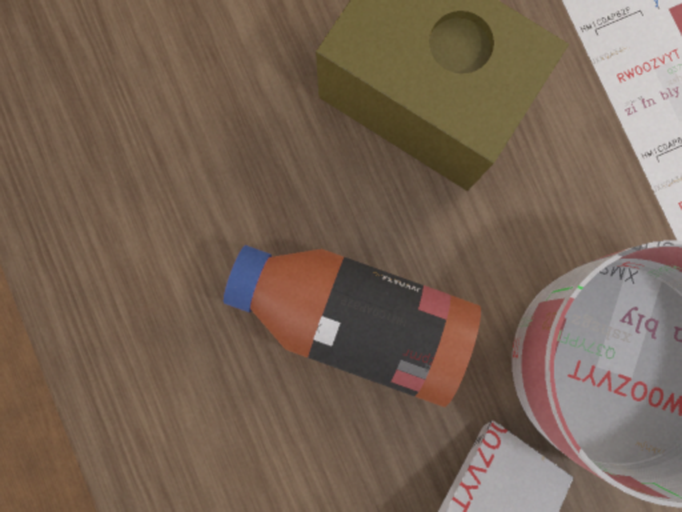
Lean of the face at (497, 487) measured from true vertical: 64°
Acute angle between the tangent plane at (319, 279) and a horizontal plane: 23°
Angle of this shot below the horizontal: 84°
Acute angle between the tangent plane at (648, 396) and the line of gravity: 90°
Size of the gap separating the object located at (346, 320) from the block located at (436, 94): 0.057 m
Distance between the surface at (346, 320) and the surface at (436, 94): 0.108 m
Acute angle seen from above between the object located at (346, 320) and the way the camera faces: 75°
